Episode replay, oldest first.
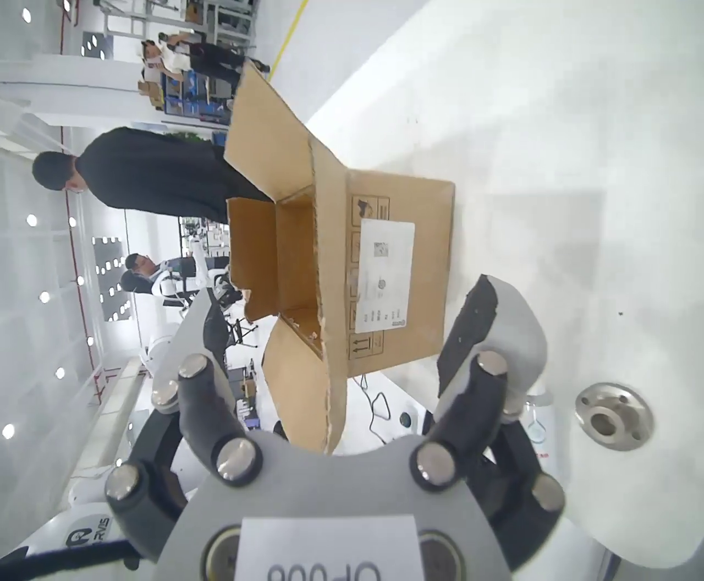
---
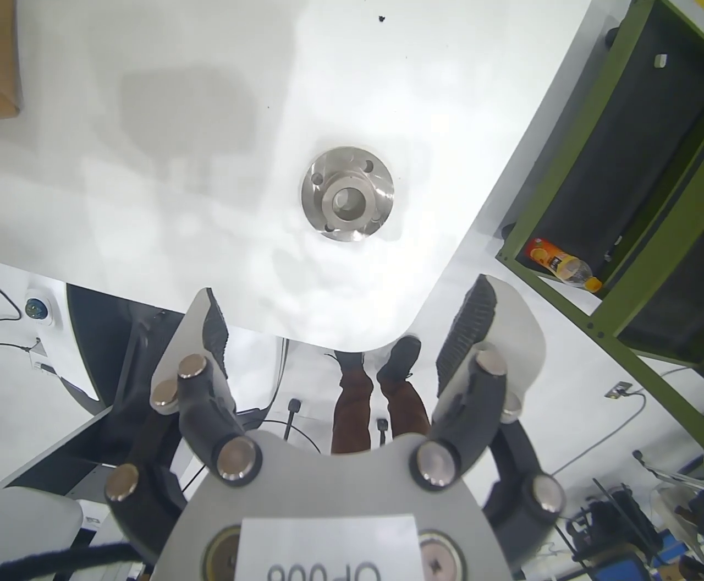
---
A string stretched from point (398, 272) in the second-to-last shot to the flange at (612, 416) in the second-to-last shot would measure 21.9cm.
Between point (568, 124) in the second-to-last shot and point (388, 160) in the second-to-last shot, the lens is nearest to point (568, 124) in the second-to-last shot.
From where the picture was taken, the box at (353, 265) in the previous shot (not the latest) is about 27.1cm away.
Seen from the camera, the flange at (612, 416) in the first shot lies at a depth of 18.1cm.
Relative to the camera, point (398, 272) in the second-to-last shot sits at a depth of 30.5cm.
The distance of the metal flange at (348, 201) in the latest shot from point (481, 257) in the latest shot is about 85.7cm.
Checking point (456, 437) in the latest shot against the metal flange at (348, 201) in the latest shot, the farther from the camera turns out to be the metal flange at (348, 201) in the latest shot.
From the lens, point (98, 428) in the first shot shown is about 546.3cm away.
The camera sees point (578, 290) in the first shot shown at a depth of 21.9cm.
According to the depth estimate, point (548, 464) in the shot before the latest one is 22.9cm from the camera.
